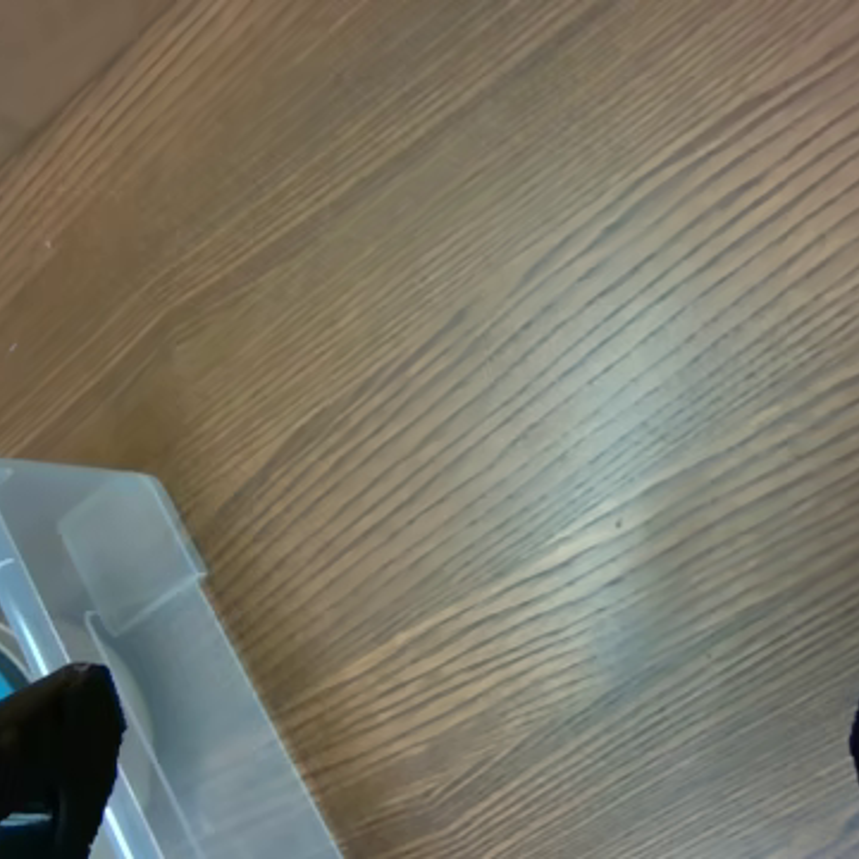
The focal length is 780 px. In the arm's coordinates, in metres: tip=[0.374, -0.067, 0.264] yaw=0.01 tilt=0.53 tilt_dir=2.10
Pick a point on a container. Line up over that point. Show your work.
Container: at (8, 540)
Where the gripper would land: (642, 518)
Offset right in the picture ~ -0.236 m
Offset up in the picture ~ -0.006 m
Picture right, in the arm's axes = (cos(yaw), sin(yaw)) = (cos(0.01), sin(0.01)) = (1.000, 0.010)
Picture up, in the arm's axes = (-sin(yaw), cos(yaw)) = (-0.010, 1.000)
Move = offset right * picture right + offset up * picture up = -0.236 * (1.000, 0.010) + (-0.006) * (-0.010, 1.000) = (-0.236, -0.008) m
New position = tip + move = (0.374, -0.067) + (-0.236, -0.008) = (0.138, -0.075) m
Distance to move = sqrt((-0.236)**2 + (-0.008)**2) = 0.236 m
Lined up before the move (within 0.02 m)? 0.236 >= 0.02, so no
